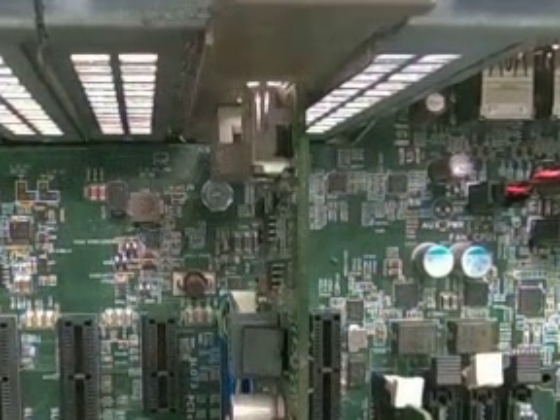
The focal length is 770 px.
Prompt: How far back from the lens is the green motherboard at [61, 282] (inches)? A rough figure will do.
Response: Around 7 inches.

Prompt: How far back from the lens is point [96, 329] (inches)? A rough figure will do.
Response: Around 7 inches.

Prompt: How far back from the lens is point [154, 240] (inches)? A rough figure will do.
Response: Around 8 inches.

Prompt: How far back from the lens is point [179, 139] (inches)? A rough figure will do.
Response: Around 8 inches.

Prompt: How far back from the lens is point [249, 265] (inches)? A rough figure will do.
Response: Around 8 inches.

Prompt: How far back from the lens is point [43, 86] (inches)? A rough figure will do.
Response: Around 5 inches.

